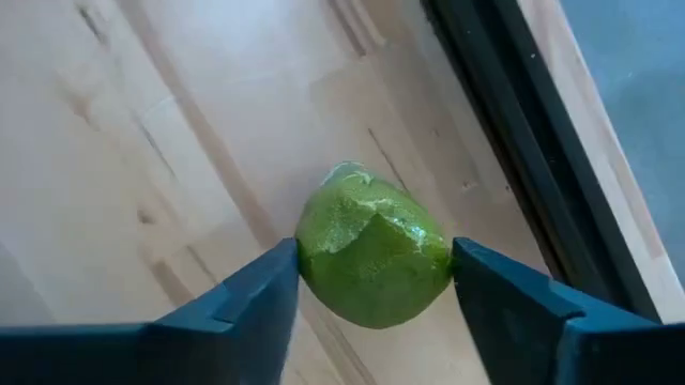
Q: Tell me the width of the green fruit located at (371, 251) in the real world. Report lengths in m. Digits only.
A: 0.047
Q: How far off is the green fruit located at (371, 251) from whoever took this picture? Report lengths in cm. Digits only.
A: 9.4
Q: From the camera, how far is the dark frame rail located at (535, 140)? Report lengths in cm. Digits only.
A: 11.2
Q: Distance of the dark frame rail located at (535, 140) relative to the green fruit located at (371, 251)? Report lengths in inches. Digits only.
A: 2.6
